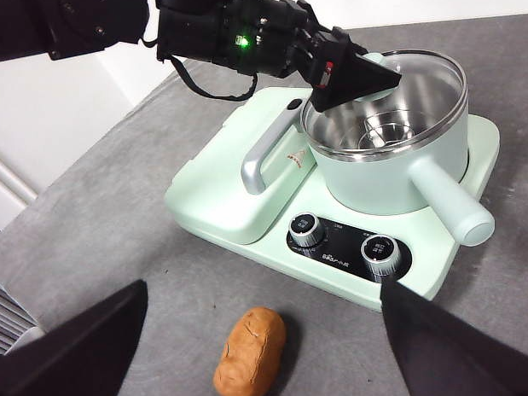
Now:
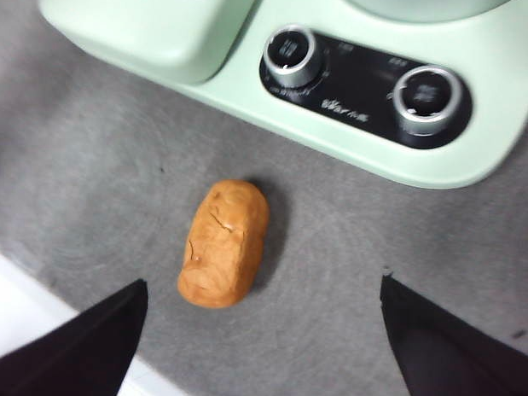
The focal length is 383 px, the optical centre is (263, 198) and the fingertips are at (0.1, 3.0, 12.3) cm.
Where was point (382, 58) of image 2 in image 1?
[358, 231]
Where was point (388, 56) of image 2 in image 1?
[361, 231]
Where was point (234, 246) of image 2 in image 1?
[257, 348]
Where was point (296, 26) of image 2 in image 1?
[309, 213]
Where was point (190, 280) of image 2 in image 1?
[223, 372]
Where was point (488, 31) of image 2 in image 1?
[415, 221]
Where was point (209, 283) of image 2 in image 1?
[236, 374]
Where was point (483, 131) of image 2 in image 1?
[418, 271]
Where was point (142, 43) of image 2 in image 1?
[218, 218]
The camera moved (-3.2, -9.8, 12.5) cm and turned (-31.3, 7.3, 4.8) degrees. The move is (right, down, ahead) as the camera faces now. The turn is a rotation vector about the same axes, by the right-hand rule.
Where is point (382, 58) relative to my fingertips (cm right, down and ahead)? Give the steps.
Match in image 1: (358, 231)
Lens distortion: small
Without the rotation = (358, 231) rotated by (31.3, -7.3, -4.8) degrees = (307, 3)
Disparity in x = 307 - 382 = -75 px
Pixels from centre = 307 - 263 = 44 px
Depth = (focal length * move right - pixels from centre * move ahead) / disparity = (383 * (-3.2) - 44 * 12.5) / (-75) = (-1225.6 - 550) / (-75) = -1775.6 / (-75) = 23.7 cm
Right of the camera = (x - centre x) * depth / focal length = (382 - 263) * 23.7 / 383 = 7.4 cm
Down from the camera = (y - centre y) * depth / focal length = (58 - 198) * 23.7 / 383 = -8.7 cm
Offset = (right, down, depth) - fingertips = (7.4, -8.7, 23.7) - (0.1, 3.0, 12.3) = (7.3, -11.7, 11.4) cm
Would closing now pinch that exact spot? no
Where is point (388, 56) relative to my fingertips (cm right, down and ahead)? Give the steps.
Match in image 1: (361, 231)
Lens distortion: small
Without the rotation = (361, 231) rotated by (31.3, -7.3, -4.8) degrees = (311, 3)
Disparity in x = 311 - 388 = -77 px
Pixels from centre = 311 - 263 = 48 px
Depth = (focal length * move right - pixels from centre * move ahead) / disparity = (383 * (-3.2) - 48 * 12.5) / (-77) = (-1225.6 - 600) / (-77) = -1825.6 / (-77) = 23.7 cm
Right of the camera = (x - centre x) * depth / focal length = (388 - 263) * 23.7 / 383 = 7.7 cm
Down from the camera = (y - centre y) * depth / focal length = (56 - 198) * 23.7 / 383 = -8.8 cm
Offset = (right, down, depth) - fingertips = (7.7, -8.8, 23.7) - (0.1, 3.0, 12.3) = (7.6, -11.8, 11.4) cm
Would closing now pinch that exact spot? no
